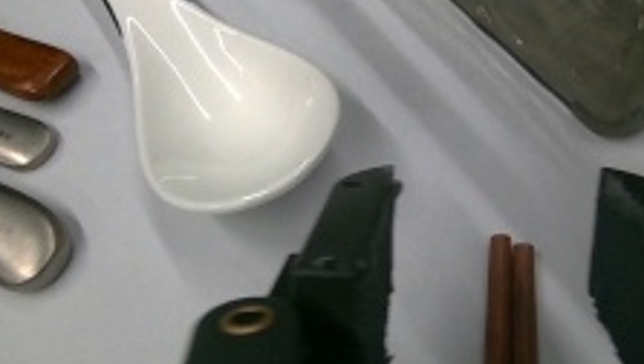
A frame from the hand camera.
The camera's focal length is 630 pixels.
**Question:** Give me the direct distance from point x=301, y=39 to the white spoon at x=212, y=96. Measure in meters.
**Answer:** That's roughly 0.03 m.

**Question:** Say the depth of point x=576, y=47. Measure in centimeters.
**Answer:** 13 cm.

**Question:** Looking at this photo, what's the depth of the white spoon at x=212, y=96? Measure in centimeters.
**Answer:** It's about 15 cm away.

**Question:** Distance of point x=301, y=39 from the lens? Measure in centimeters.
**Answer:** Roughly 17 cm from the viewpoint.

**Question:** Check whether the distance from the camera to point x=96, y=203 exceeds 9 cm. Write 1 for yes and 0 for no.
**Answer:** 1

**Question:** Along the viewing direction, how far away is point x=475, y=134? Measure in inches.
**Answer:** I'd say 6 in.

